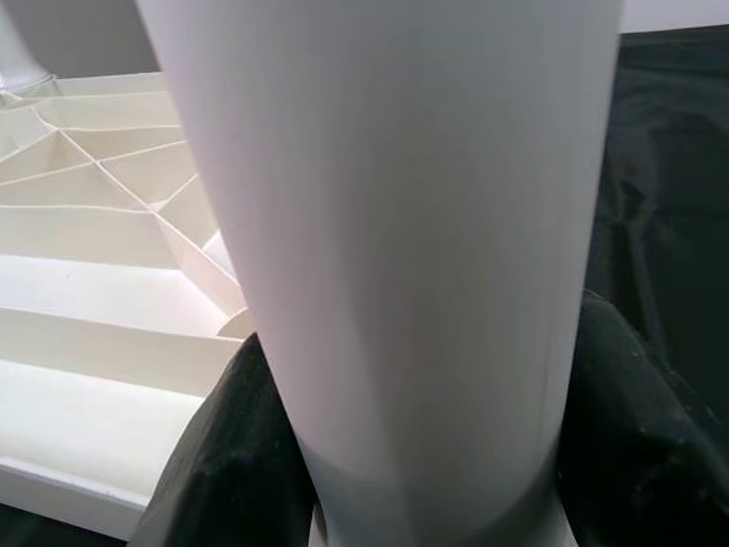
What distance separates point (383, 33) from the camera? 4.4 cm.
Kindly provide the distance between point (383, 33) and the leg located at (403, 225). 1.9 cm.
Work out how far point (612, 222) is from point (681, 355). 10.2 cm.
What's the range from the camera to point (326, 531)? 7.1 cm.
When you look at this photo, can you tell me which of the two, the leg located at (403, 225) or point (612, 222), is positioned farther away from the camera that took it? Point (612, 222).
Depth reading at point (681, 355)? 20.0 cm.
How far away does point (292, 513) sit from the point where this was shot? 6.3 cm.
Could you estimate how far point (523, 89) is from the camera? 4.9 cm.
